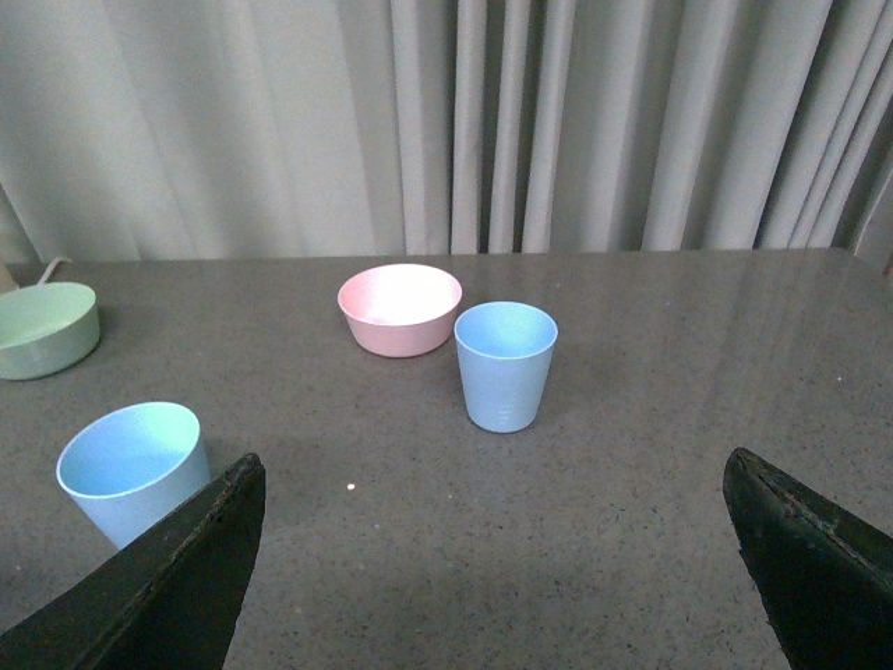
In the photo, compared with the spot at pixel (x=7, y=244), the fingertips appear lower.
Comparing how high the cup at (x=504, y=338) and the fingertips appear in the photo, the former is higher.
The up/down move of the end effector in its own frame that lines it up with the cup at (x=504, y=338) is 0.156m down.
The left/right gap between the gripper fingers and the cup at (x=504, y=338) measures 0.038m right.
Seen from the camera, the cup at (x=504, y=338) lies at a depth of 0.455m.
